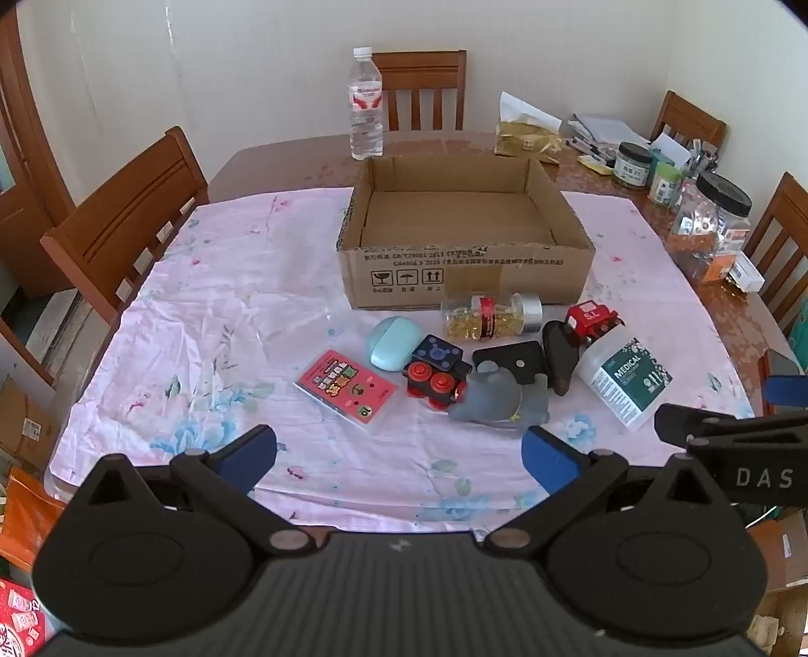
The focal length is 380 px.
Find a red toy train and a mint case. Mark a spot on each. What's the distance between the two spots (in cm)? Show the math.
Red toy train: at (590, 319), depth ≈ 33.4 cm
Mint case: at (395, 342), depth ≈ 33.2 cm
Difference in the image plane ≈ 19.1 cm
Depth difference = 33.4 − 33.2 = 0.2 cm
Straight-line distance = √(difference in the image plane² + depth difference²) = √(19.1² + 0.2²) = 19.1 cm
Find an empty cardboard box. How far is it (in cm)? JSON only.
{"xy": [464, 275], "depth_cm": 35.1}
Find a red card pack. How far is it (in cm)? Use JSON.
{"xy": [348, 386], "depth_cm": 31.6}
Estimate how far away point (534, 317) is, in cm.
33.0
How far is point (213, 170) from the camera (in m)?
1.38
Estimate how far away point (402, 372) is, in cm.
31.7
